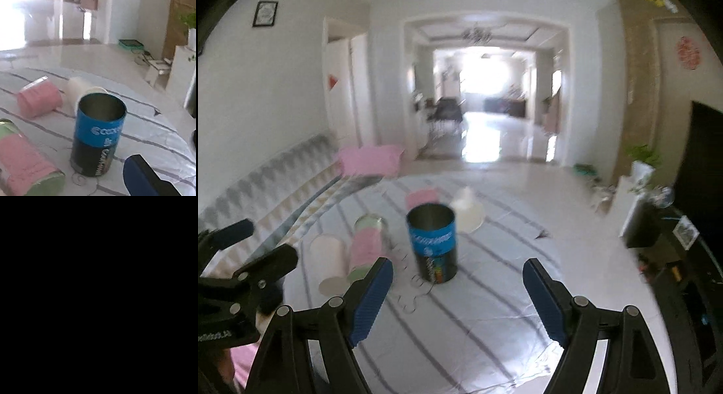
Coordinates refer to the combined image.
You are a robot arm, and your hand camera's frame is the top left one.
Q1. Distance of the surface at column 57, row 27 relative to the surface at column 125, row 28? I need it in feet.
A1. Approximately 4.0 ft.

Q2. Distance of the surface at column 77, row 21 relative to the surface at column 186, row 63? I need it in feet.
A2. Approximately 8.6 ft.

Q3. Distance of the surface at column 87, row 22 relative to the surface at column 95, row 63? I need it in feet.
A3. Approximately 5.3 ft.

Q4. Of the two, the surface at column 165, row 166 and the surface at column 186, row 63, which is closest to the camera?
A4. Pretty sure it's the surface at column 165, row 166.

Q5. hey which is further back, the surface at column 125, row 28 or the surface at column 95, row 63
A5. The surface at column 125, row 28.

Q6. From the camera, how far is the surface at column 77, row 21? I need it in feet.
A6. 13.0 ft or so.

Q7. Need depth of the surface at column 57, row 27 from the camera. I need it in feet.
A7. Roughly 11.9 ft from the viewpoint.

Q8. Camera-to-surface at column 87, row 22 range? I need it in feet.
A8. Its depth is about 12.7 ft.

